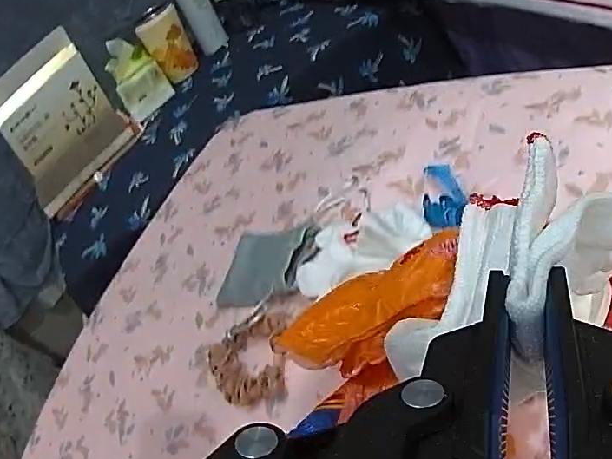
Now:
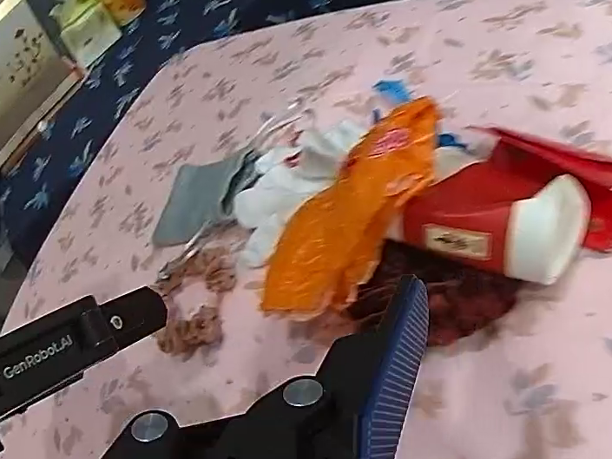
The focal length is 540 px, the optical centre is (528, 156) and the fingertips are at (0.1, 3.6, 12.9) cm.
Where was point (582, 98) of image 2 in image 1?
out of view
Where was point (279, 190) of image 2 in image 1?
[338, 264]
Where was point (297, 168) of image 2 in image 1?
[354, 245]
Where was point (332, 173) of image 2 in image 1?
[387, 251]
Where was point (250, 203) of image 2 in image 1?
[311, 275]
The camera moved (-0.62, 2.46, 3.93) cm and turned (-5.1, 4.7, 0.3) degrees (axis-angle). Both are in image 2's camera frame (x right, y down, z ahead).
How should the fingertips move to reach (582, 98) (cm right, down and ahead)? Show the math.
Same point in image 1: out of view, so can't triangulate
Depth ≈ 34.6 cm
Right of the camera = (x − centre x) × depth / focal length = (582 − 528) × 34.6 / 540 = 3.5 cm
Down from the camera = (y − centre y) × depth / focal length = (98 − 156) × 34.6 / 540 = -3.7 cm
Offset = (right, down, depth) − fingertips = (3.5, -3.7, 34.6) − (0.1, 3.6, 12.9) = (3.4, -7.3, 21.7) cm
Between the fingers? no
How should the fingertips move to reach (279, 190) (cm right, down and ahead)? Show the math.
Same point in image 1: (338, 264)
Lens distortion: too large to triangulate
Depth ≈ 31.9 cm
Right of the camera ≈ -15.9 cm
Down from the camera ≈ 2.2 cm
Offset = (right, down, depth) − fingertips = (-15.9, 2.2, 31.9) − (0.1, 3.6, 12.9) = (-16.0, -1.4, 19.0) cm
Between the fingers? no
